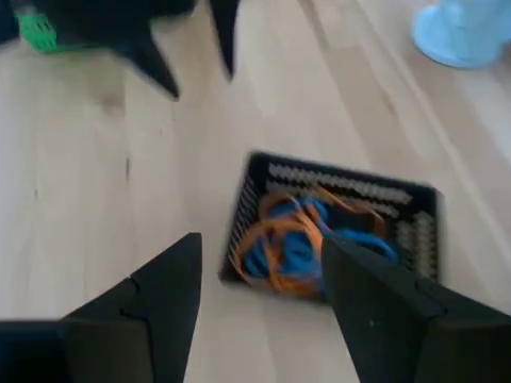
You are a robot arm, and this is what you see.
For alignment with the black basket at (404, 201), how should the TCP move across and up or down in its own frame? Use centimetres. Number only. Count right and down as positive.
[+12.7, +5.1]
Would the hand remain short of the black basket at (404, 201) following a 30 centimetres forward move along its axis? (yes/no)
No.
